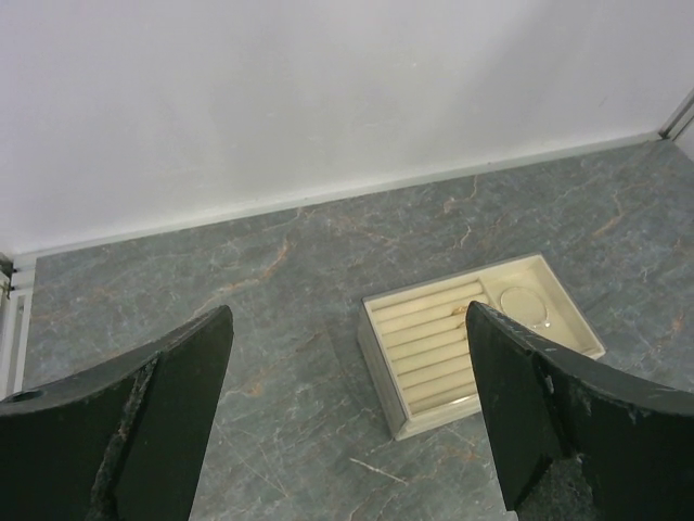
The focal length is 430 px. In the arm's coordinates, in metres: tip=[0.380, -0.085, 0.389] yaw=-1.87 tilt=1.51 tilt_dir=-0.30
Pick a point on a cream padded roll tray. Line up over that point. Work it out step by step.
Cream padded roll tray: pixel (413, 335)
Going straight down, the gripper lands at: (339, 487)
Gap right in the picture ≈ 0.076 m
Gap up in the picture ≈ 0.136 m
Picture right, in the arm's axes = (cos(yaw), sin(yaw)) = (cos(-1.87), sin(-1.87)) = (-0.295, -0.956)
Picture up, in the arm's axes = (-sin(yaw), cos(yaw)) = (0.956, -0.295)
Move = gap right · picture right + gap up · picture up = 0.076 · (-0.295, -0.956) + 0.136 · (0.956, -0.295) = (0.108, -0.113) m
Goal = tip + move = (0.380, -0.085) + (0.108, -0.113) = (0.488, -0.198) m
Distance to move = √(0.108² + (-0.113)²) = 0.156 m
Lined up already (within 0.02 m)? 0.156 ≥ 0.02, so no
